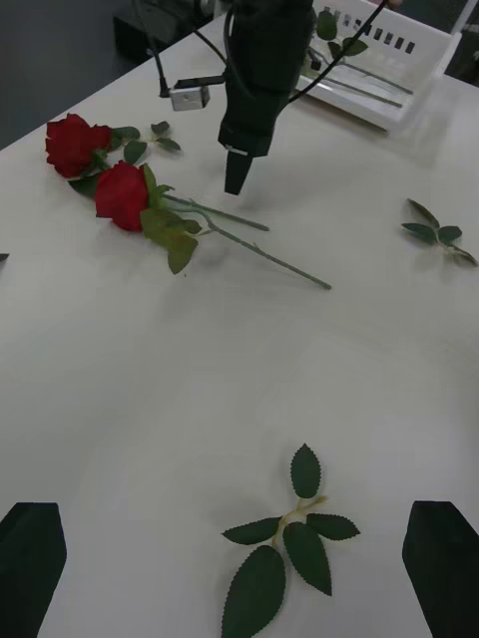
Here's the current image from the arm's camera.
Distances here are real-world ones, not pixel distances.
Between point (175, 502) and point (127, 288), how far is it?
roughly 0.237m
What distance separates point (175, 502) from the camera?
Close to 0.338m.
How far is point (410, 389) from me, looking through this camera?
Approximately 0.441m.
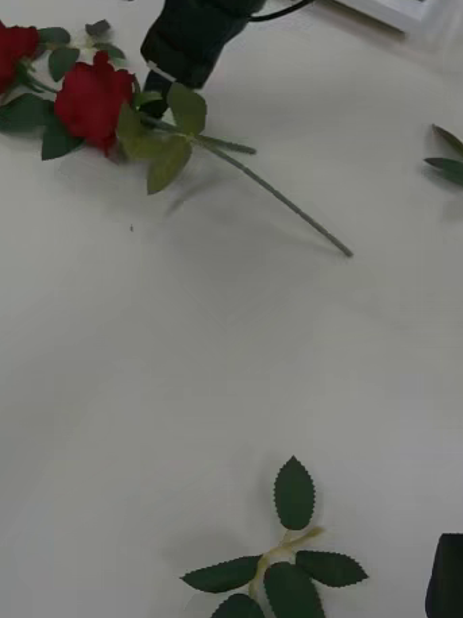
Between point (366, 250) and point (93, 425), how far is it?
roughly 0.302m
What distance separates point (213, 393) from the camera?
Close to 0.406m.
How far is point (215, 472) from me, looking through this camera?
Approximately 0.375m.
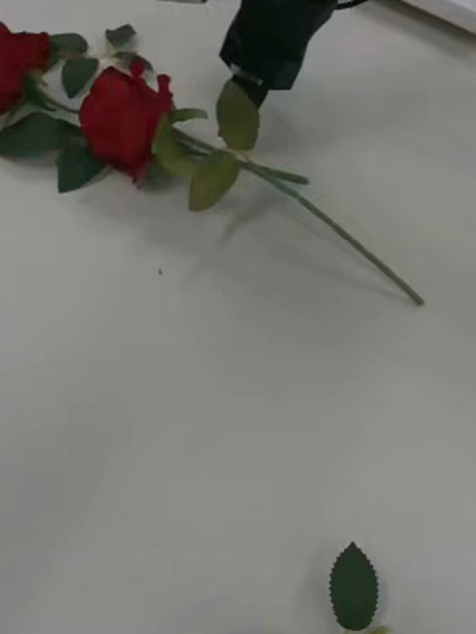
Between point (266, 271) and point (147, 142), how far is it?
roughly 0.134m
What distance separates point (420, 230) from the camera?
Close to 0.552m.
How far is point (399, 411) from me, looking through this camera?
Approximately 0.442m.
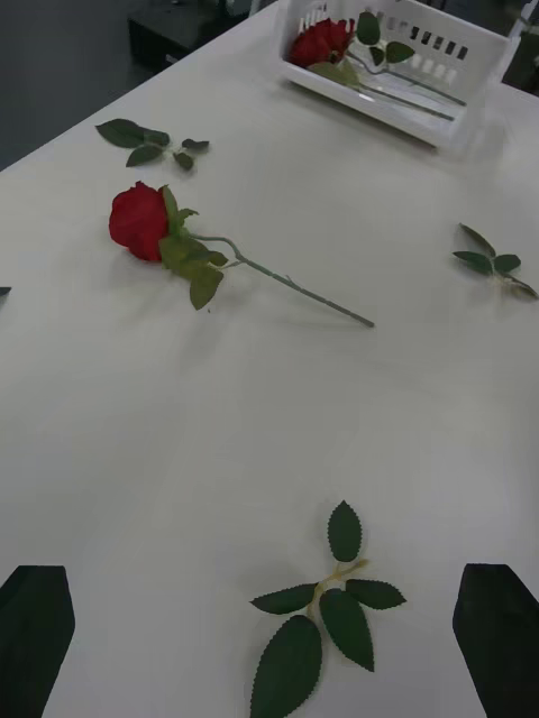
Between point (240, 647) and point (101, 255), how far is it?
roughly 0.407m
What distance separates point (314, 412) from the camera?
Close to 0.429m.
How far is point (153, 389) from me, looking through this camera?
Approximately 0.414m.
